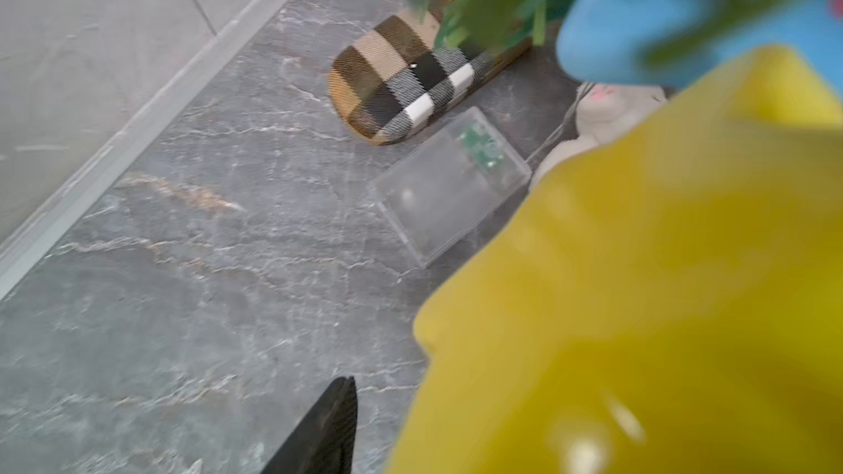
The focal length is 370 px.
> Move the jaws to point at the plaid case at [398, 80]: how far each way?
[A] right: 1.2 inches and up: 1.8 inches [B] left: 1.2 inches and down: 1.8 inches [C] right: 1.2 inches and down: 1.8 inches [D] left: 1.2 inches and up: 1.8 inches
D
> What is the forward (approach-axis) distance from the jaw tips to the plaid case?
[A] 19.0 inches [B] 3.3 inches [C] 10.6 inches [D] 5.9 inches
D
